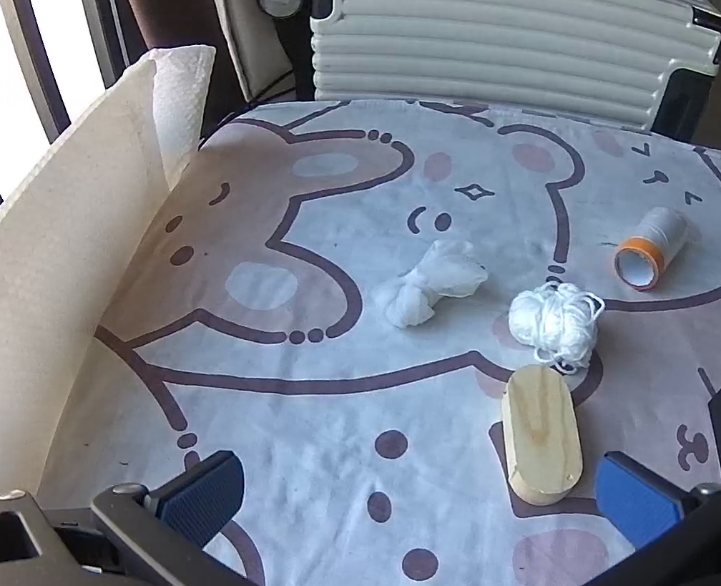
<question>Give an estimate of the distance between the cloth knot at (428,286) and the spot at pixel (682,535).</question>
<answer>31.7 cm</answer>
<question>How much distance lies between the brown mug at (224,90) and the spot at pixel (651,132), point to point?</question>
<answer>Not in this picture</answer>
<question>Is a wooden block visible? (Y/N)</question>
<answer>Y</answer>
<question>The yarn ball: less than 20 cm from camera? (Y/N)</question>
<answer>N</answer>
